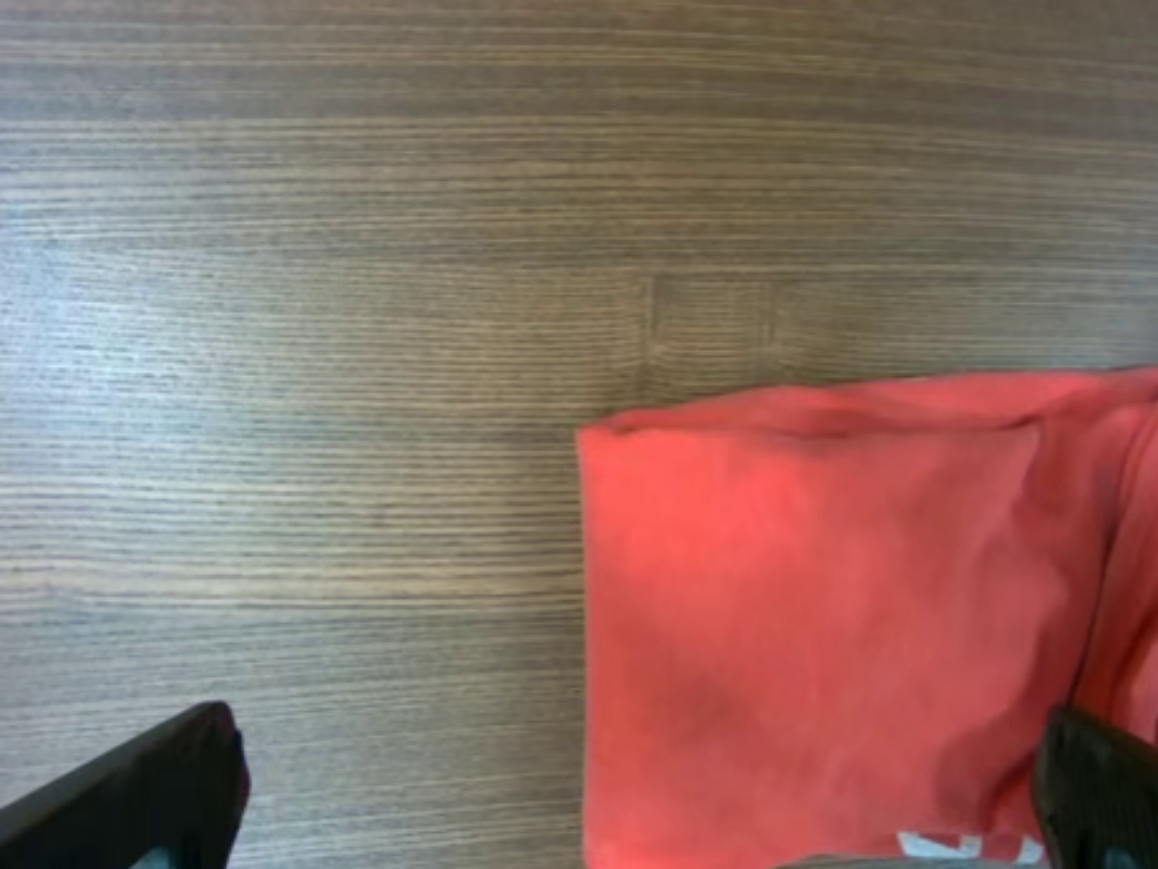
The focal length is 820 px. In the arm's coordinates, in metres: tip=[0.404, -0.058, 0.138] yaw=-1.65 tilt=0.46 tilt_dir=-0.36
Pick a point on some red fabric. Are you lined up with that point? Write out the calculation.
Red fabric: at (887, 550)
Going straight down, the gripper lands at: (572, 560)
Gap right in the image ≈ 0.094 m
Gap up in the image ≈ 0.003 m
Image right, in the arm's axes = (cos(yaw), sin(yaw)) = (cos(-1.65), sin(-1.65)) = (-0.079, -0.997)
Image up, in the arm's axes = (-sin(yaw), cos(yaw)) = (0.997, -0.079)
Move = gap right × image right + gap up × image up = 0.094 × (-0.079, -0.997) + 0.003 × (0.997, -0.079) = (-0.004, -0.094) m
Goal = tip + move = (0.404, -0.058) + (-0.004, -0.094) = (0.400, -0.152) m
Distance to move = √((-0.004)² + (-0.094)²) = 0.094 m
Lined up (within 0.02 m)? 0.094 ≥ 0.02, so no
